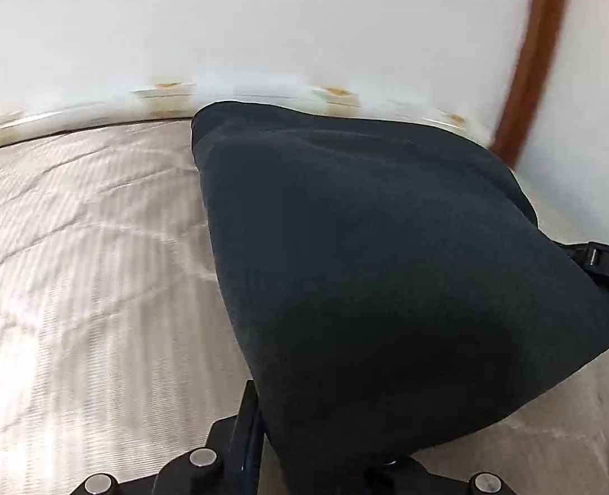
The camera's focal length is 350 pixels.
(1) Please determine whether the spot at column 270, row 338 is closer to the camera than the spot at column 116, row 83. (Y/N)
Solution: Y.
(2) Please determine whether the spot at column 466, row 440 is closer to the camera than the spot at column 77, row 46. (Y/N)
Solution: Y.
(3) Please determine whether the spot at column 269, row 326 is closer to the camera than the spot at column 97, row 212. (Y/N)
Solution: Y.
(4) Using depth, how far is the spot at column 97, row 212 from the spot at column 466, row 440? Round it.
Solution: 30 cm.
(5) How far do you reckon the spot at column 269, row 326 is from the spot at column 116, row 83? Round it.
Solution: 47 cm.
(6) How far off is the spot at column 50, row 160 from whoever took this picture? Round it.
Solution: 30 cm.
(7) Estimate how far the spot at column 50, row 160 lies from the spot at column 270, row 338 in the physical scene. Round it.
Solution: 36 cm.
